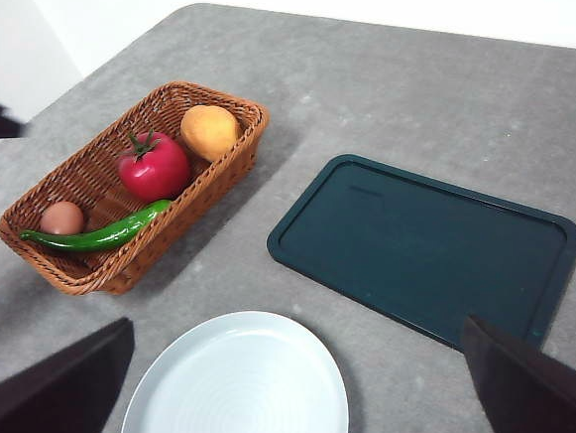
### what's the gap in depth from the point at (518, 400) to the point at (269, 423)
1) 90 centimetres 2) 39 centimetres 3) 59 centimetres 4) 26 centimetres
4) 26 centimetres

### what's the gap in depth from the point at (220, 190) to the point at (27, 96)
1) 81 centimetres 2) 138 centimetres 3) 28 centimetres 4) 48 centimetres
1) 81 centimetres

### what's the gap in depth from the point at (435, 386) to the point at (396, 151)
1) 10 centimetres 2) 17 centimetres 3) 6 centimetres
2) 17 centimetres

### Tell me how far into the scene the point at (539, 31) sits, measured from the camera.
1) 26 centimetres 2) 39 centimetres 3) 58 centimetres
3) 58 centimetres

